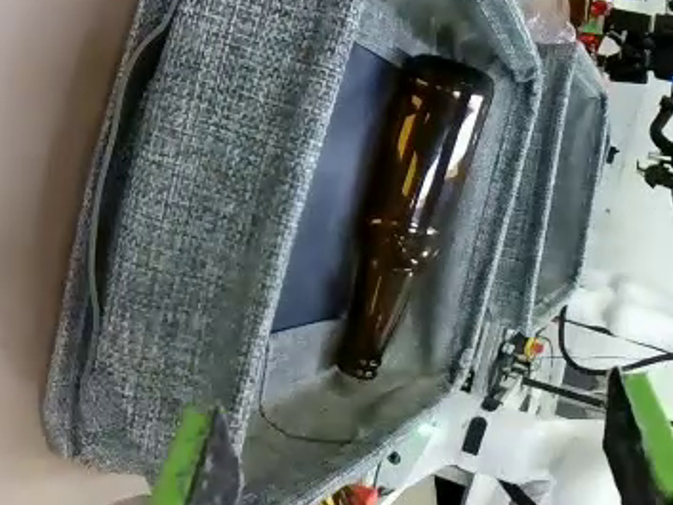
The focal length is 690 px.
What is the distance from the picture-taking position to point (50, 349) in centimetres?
21.6

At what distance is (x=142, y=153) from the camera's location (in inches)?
7.54

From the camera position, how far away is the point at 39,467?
8.75 inches

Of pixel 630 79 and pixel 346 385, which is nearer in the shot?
pixel 346 385

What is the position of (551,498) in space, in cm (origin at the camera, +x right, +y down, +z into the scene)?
(30.3, 35.4, 91.3)

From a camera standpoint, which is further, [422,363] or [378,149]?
[422,363]

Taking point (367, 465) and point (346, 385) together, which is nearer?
point (367, 465)

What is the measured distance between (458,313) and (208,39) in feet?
0.99

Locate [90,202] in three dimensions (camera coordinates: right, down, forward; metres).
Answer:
(-0.077, -0.015, 0.207)

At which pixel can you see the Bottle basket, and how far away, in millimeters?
(210,140), 186 millimeters

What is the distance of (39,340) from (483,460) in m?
0.87

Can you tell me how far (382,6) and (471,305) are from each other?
20.0 centimetres

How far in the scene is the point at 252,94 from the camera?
0.18m

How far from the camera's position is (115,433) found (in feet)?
0.70

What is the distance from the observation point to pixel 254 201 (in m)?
0.18

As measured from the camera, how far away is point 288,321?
0.36m

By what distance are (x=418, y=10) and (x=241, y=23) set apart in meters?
0.21

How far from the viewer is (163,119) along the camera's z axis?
188mm
